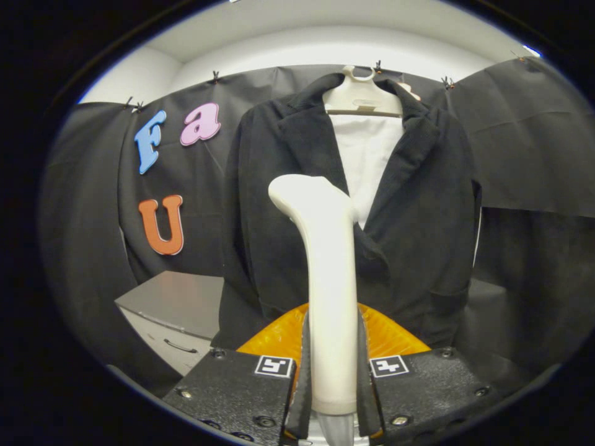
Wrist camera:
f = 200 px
- What distance separates the black jacket located at (418, 235) from the camera (mm)? Leave out the unit.
= 225
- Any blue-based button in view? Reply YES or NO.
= NO.
